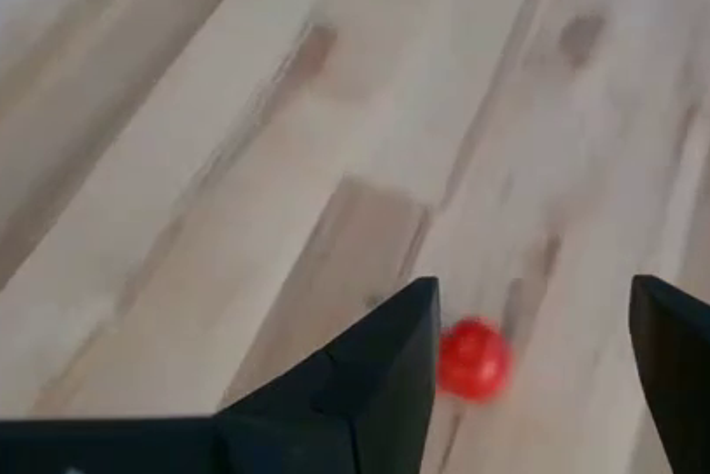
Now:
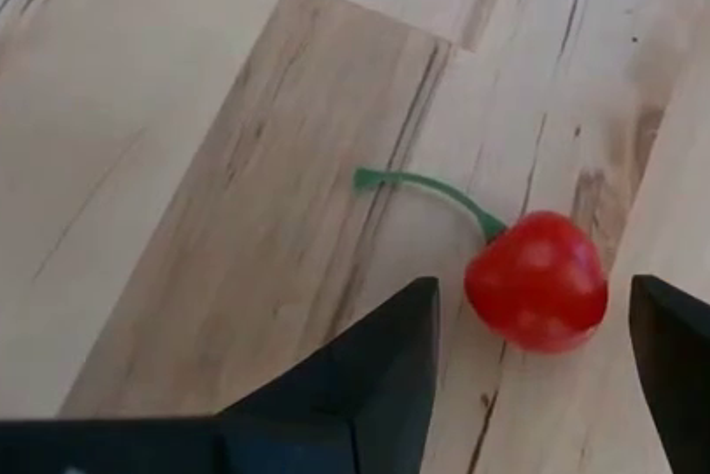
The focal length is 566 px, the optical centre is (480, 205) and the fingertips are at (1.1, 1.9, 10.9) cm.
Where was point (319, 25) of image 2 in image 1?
[357, 203]
